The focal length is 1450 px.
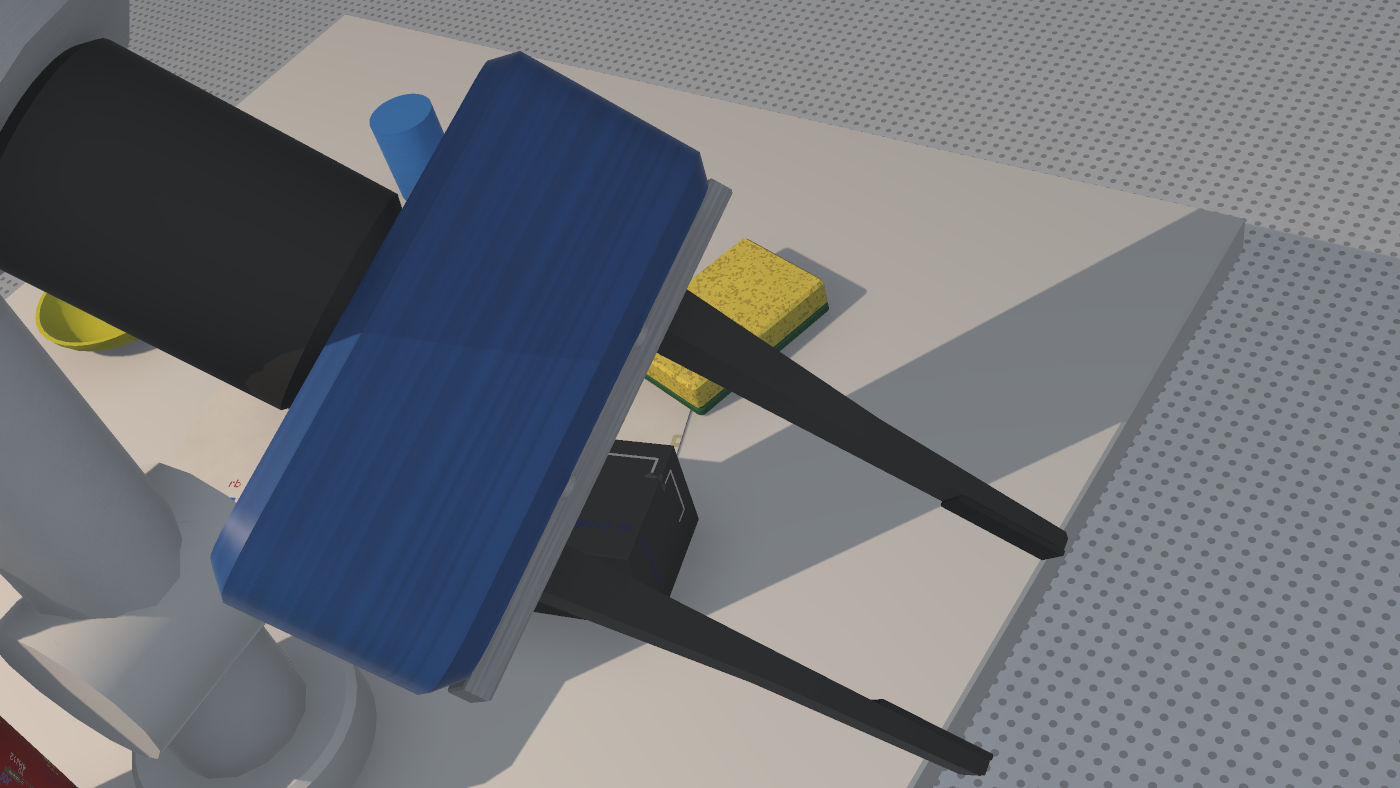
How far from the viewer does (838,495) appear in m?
0.790

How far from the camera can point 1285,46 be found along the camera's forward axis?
7.195 feet

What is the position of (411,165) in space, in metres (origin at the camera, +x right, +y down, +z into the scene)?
(-0.205, -0.162, 1.027)

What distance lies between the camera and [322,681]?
0.734 meters

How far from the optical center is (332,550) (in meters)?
0.257

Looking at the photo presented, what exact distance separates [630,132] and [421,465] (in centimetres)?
8.1

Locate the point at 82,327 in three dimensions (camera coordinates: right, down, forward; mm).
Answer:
(-440, -47, 1030)

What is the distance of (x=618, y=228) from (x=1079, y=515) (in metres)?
0.532

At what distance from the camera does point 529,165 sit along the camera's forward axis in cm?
28.3

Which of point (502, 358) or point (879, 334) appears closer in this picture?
point (502, 358)

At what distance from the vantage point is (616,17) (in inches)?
104.42

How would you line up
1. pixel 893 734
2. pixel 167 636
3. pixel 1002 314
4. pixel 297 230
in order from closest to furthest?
pixel 297 230
pixel 893 734
pixel 167 636
pixel 1002 314

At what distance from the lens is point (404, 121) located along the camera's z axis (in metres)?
1.014

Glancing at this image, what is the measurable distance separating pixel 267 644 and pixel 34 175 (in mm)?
477

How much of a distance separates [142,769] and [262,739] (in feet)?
0.238

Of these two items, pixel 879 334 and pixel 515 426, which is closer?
pixel 515 426

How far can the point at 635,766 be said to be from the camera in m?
0.703

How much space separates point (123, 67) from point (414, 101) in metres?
0.779

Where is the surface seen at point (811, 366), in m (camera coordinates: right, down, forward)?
(0.066, -0.016, 0.860)

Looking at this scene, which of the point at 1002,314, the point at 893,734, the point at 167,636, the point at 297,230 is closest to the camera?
the point at 297,230

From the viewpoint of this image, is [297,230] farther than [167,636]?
No

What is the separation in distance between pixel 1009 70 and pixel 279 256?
2.166 meters

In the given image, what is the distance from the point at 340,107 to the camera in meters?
1.167
